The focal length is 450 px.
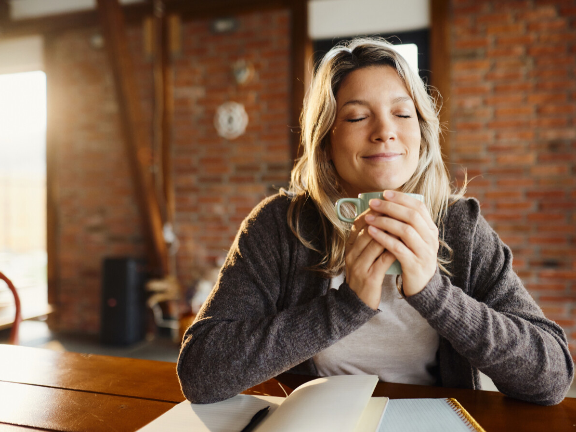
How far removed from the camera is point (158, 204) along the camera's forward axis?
13.2 feet

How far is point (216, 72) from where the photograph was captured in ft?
12.8

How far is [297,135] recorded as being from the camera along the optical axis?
3695 mm

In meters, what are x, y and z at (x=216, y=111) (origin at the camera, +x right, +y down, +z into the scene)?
(-0.62, -0.91, 3.93)

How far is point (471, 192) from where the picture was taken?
3.31 m

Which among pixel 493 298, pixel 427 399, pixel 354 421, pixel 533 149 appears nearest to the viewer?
pixel 354 421

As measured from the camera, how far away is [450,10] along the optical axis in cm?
331

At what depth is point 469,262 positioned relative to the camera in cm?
104

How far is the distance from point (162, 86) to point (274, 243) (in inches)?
132

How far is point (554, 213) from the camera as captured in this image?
10.3ft

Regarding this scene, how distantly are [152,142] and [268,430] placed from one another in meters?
3.83

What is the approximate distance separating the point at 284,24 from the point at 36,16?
253 cm

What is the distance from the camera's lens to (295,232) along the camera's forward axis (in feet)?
3.67

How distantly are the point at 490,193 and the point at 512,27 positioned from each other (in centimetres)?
121

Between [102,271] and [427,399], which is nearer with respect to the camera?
[427,399]

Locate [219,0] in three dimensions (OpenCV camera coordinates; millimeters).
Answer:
(-573, -1825, 3834)

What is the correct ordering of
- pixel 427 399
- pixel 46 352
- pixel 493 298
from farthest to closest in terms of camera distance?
pixel 46 352
pixel 493 298
pixel 427 399

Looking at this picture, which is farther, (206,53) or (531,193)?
(206,53)

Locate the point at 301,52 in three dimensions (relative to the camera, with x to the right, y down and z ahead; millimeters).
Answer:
(111, -1331, 3640)

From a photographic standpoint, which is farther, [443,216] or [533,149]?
[533,149]

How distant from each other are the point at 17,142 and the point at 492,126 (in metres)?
4.66

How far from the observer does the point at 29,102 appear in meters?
4.65

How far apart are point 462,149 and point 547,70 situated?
0.79m
